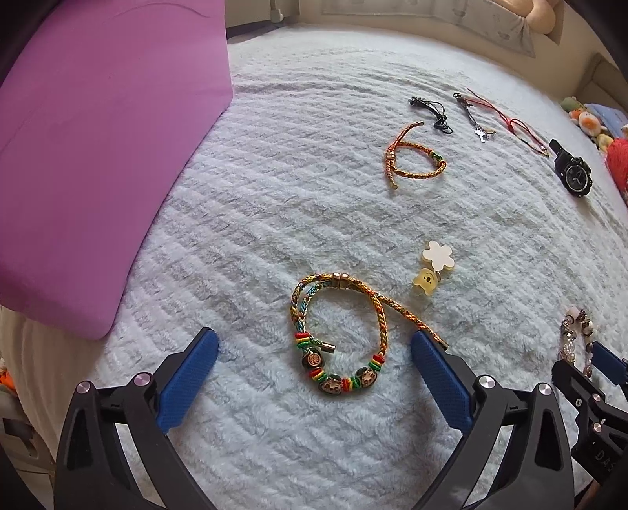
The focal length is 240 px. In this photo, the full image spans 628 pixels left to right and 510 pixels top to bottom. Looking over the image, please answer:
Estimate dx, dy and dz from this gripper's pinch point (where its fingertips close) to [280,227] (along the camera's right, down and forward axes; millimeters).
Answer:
(-19, -55, 6)

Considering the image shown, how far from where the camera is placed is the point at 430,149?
0.575 ft

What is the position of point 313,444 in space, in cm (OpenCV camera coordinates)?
(-0.1, 7.8, 8.2)

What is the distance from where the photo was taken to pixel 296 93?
0.772 feet

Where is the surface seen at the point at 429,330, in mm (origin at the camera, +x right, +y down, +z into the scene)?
(56, 33, 104)

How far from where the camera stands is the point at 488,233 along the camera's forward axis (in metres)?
0.132

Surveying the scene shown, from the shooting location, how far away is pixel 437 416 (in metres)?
0.084

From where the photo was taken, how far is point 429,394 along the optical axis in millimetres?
90

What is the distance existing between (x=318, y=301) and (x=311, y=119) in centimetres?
17.6

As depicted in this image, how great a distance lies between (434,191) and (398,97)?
6.69 inches

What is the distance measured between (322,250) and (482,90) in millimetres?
491

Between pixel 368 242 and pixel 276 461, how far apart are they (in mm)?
121

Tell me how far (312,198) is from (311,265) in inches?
1.85

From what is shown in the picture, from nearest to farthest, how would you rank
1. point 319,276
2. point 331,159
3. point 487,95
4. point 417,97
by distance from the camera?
point 319,276 < point 331,159 < point 417,97 < point 487,95

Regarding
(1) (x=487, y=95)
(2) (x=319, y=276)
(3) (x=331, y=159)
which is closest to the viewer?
(2) (x=319, y=276)

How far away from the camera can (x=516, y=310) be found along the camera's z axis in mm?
105

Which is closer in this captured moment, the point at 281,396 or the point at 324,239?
the point at 281,396

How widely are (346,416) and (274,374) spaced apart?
3.7 centimetres

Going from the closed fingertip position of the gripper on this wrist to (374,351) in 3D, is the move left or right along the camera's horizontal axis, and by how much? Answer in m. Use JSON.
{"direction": "right", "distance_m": 0.028}

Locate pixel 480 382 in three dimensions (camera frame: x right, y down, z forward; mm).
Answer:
(58, 42, 62)

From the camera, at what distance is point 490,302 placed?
0.359 feet

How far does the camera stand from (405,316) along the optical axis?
10.8 cm

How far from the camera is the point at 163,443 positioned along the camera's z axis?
0.040m

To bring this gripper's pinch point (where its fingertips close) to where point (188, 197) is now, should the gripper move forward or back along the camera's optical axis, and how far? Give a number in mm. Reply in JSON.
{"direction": "forward", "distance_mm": 24}

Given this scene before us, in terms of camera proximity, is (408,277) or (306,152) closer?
(408,277)

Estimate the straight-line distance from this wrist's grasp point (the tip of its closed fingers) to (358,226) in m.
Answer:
0.061

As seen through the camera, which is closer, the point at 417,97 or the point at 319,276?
the point at 319,276
